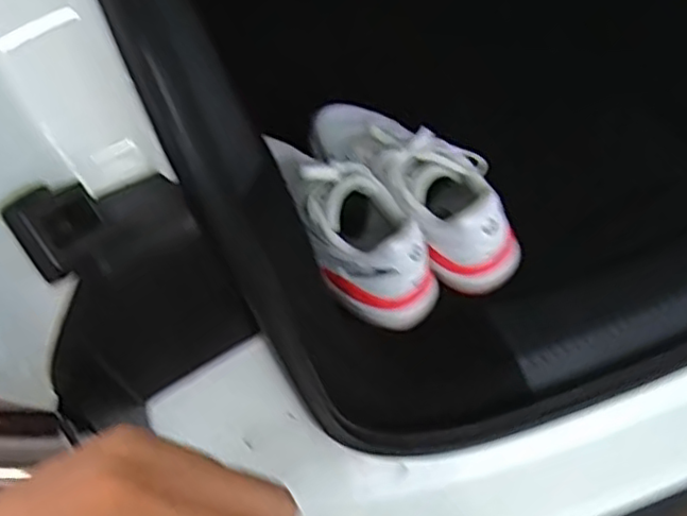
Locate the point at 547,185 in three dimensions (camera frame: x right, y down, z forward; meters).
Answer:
(0.233, -0.083, 0.778)

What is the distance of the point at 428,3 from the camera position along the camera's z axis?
1047 mm

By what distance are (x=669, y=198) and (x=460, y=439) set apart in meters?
0.352

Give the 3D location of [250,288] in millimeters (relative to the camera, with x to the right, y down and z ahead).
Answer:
(-56, 18, 411)

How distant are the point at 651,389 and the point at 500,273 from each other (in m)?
0.182

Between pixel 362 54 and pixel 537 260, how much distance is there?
508mm

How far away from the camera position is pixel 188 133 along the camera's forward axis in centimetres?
35.4

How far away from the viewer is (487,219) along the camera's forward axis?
626mm

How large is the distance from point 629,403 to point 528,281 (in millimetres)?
153

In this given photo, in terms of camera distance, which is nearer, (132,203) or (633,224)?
(132,203)

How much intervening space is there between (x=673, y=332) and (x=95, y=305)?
562mm

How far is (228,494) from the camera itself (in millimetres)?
209

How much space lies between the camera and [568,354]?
26.59 inches

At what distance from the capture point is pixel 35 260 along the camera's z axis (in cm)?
30.7

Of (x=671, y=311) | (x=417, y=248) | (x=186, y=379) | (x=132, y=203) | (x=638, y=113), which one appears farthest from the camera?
(x=638, y=113)

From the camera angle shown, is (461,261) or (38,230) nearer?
(38,230)

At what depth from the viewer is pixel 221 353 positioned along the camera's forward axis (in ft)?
1.410

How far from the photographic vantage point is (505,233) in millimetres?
649

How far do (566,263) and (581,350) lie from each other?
94mm

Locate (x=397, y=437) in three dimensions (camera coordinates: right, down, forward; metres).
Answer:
(0.049, 0.162, 0.611)

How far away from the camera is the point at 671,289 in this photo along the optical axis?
69.6 centimetres

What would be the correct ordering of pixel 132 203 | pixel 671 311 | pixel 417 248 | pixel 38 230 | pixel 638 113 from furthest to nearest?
pixel 638 113 → pixel 671 311 → pixel 417 248 → pixel 132 203 → pixel 38 230

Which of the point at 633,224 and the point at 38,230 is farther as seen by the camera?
the point at 633,224
